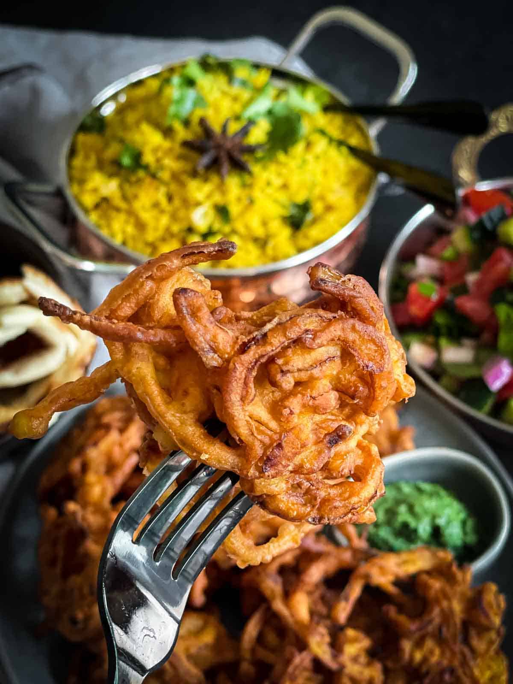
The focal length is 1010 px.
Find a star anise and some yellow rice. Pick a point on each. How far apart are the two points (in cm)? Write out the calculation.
Star anise: pixel (222, 148), depth ≈ 41.2 cm
Yellow rice: pixel (196, 196), depth ≈ 40.8 cm
Gap across the image ≈ 2.3 cm
Depth gap = 41.2 - 40.8 = 0.4 cm
Total distance = sqrt(gap across the image^2 + depth gap^2) = sqrt(2.3^2 + 0.4^2) = 2.3 cm
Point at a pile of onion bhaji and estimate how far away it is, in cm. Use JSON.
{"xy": [249, 390], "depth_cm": 24.6}
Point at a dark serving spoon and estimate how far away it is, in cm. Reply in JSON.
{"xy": [429, 115], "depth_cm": 42.0}
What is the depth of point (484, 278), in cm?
42.8
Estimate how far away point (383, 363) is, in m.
0.251
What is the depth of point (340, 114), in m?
0.450
